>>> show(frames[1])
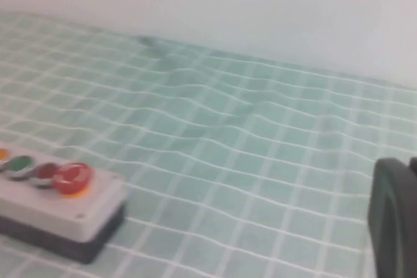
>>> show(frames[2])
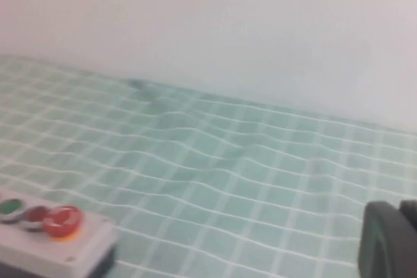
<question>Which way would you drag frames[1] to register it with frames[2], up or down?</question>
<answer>down</answer>
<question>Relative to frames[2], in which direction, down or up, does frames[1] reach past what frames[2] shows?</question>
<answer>down</answer>
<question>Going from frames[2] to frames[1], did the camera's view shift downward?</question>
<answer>yes</answer>
